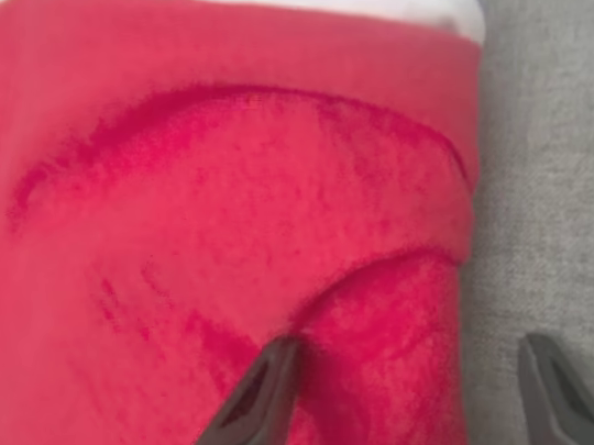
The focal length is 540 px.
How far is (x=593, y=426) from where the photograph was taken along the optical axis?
67 mm

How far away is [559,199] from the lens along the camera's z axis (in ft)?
0.290

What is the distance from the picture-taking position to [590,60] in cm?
8.9

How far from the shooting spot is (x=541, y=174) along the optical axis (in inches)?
3.61

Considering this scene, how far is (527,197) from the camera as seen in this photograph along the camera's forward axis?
0.093 meters

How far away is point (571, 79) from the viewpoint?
91 millimetres

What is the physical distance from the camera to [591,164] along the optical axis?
0.085 m

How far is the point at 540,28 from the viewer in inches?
3.86
